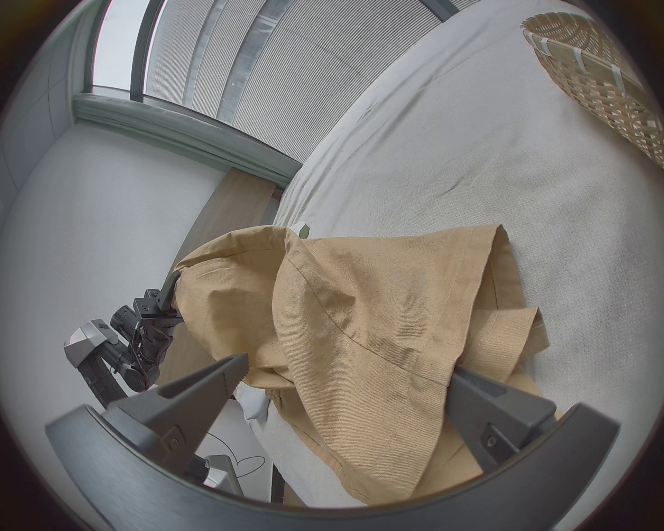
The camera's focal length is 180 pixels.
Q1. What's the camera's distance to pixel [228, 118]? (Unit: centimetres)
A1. 94.1 cm.

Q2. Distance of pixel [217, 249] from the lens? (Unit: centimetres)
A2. 20.5 cm.

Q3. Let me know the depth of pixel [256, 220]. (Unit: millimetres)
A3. 1155 mm.

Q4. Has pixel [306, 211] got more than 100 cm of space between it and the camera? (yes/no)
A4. No.

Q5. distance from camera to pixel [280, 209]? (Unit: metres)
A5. 1.136 m.

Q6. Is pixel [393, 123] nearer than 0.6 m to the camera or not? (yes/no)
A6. Yes.

